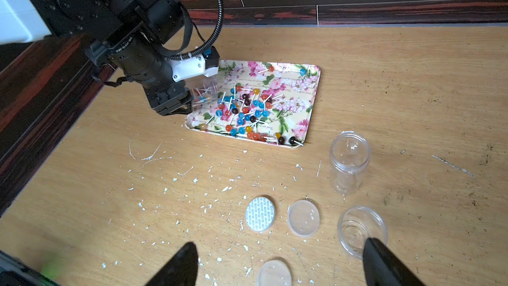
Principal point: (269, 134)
Assuming camera axes x right, y down, z forward, what's the position vector of the white disc with respect to the gripper fingertips, in cm?
(-2.9, 8.3, 27.7)
Describe the open jar's position with the gripper's fingertips as the reference point: three values x, y, z in cm, camera axes x right, y down, z forward.
(13.3, 8.5, 24.4)
